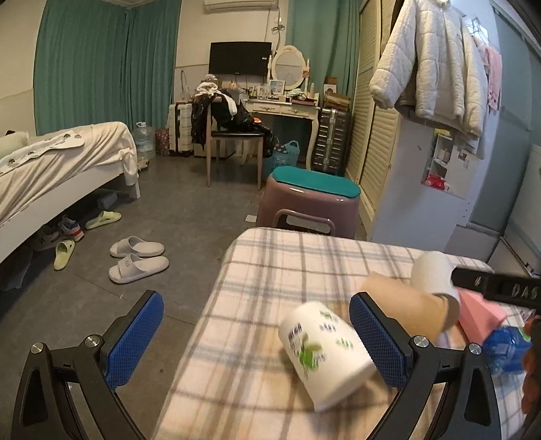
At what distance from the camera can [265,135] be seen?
62.29 inches

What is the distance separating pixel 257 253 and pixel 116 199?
5.117 ft

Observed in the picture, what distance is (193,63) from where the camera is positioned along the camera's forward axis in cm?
220.9

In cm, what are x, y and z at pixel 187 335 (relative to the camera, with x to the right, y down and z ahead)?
(-28.2, 39.8, 67.1)

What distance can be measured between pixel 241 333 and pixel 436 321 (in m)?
0.180

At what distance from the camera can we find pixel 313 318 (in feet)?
0.545

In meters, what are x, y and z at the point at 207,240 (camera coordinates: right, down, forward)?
(-0.329, 0.107, 1.158)

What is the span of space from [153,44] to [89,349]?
3.579m

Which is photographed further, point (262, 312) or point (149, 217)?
point (149, 217)

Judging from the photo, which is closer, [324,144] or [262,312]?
[262,312]

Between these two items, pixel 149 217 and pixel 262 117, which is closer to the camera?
pixel 149 217

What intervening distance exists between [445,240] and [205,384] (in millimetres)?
1577

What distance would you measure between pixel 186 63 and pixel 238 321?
3052 millimetres

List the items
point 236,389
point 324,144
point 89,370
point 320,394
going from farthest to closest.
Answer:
point 324,144, point 236,389, point 320,394, point 89,370

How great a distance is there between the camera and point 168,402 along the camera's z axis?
0.127 m

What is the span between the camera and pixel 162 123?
2670 millimetres

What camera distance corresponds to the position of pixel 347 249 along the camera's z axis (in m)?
0.344

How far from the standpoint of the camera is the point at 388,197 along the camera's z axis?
44.18 inches

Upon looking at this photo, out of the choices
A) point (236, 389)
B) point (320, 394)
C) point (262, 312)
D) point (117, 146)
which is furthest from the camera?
point (117, 146)

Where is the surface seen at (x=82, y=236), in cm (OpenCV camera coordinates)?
(-108.5, 8.5, 98.3)

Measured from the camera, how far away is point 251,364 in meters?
0.176

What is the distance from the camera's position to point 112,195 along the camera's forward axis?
4.441ft

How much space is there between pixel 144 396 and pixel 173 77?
10.433 ft
